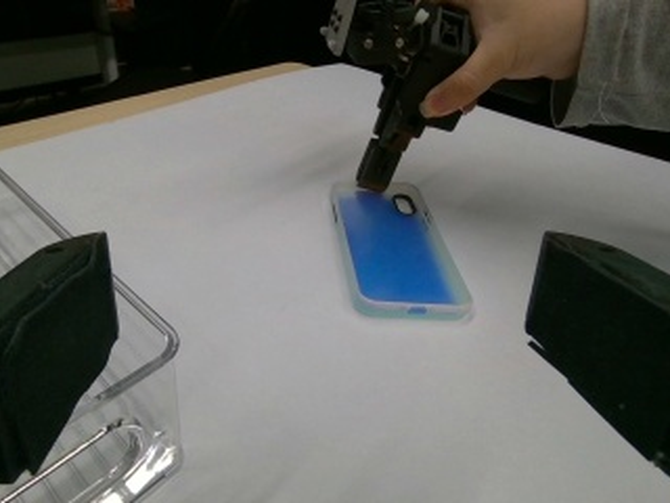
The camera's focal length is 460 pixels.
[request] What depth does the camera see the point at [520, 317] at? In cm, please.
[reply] 30 cm.
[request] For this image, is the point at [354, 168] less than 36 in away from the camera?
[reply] Yes.
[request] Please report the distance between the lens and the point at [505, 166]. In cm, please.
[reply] 48 cm.
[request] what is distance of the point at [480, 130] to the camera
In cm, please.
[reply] 55 cm.
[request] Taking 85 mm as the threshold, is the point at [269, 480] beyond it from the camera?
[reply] Yes.
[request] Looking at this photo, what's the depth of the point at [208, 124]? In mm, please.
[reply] 461 mm.
